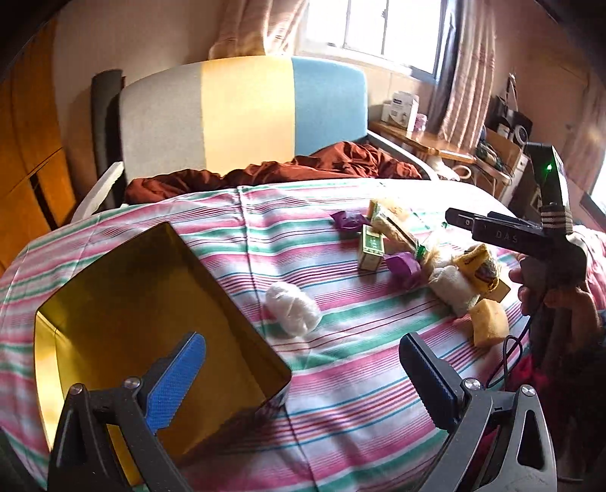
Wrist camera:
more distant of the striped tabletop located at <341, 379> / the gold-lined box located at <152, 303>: The gold-lined box
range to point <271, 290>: 25.5 cm
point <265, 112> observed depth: 78.2 cm
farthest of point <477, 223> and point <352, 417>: Point <352, 417>
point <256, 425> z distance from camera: 16.7 cm
